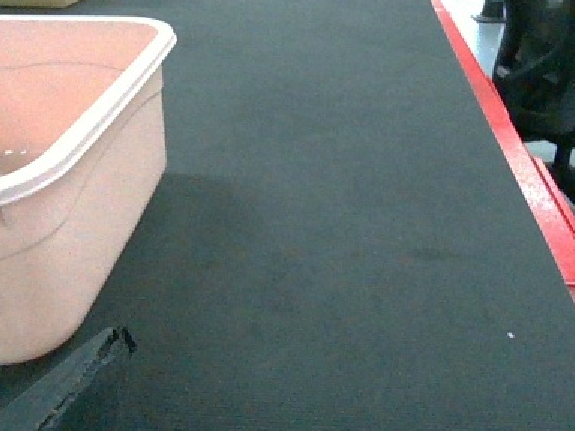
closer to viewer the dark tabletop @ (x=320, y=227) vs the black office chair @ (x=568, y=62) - The dark tabletop
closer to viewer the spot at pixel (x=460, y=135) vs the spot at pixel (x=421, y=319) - The spot at pixel (x=421, y=319)
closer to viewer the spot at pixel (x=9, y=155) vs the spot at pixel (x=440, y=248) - The spot at pixel (x=440, y=248)
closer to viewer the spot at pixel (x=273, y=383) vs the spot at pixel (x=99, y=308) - The spot at pixel (x=273, y=383)
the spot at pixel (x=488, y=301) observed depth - 439 mm
